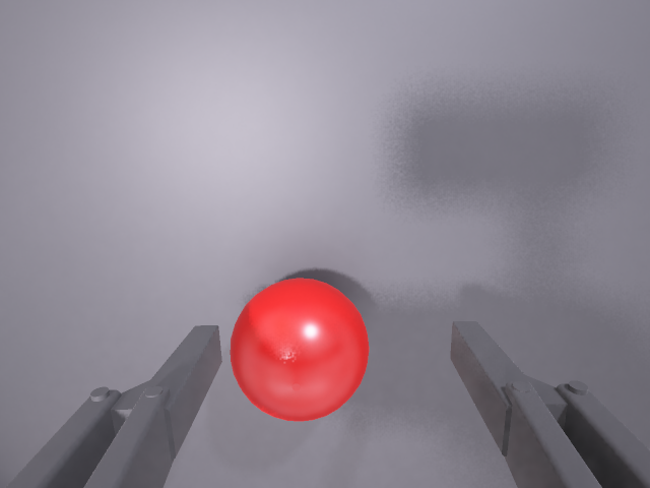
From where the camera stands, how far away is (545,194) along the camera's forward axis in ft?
0.708

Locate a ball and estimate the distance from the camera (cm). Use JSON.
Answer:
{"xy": [299, 350], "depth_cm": 16.7}

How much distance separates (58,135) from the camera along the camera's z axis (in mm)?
205

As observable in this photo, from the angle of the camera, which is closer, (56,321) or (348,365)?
(348,365)

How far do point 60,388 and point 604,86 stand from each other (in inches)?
13.36

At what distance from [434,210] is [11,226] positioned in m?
0.224

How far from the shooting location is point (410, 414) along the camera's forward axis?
0.248 m

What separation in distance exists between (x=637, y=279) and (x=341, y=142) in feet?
0.595

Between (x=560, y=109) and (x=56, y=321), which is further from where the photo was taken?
(x=56, y=321)

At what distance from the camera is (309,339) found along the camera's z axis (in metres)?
0.168

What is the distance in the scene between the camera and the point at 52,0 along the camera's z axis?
19.0cm

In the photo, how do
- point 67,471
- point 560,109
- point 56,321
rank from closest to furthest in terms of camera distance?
point 67,471
point 560,109
point 56,321

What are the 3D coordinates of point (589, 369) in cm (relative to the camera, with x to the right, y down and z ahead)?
(15.7, 7.4, 24.2)

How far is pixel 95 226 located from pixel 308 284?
0.395ft

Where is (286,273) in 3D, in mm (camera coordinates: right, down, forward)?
(-21, 16, 225)

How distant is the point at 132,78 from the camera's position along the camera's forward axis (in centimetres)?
19.9

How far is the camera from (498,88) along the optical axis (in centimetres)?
20.2

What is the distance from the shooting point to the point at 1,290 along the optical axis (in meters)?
0.226
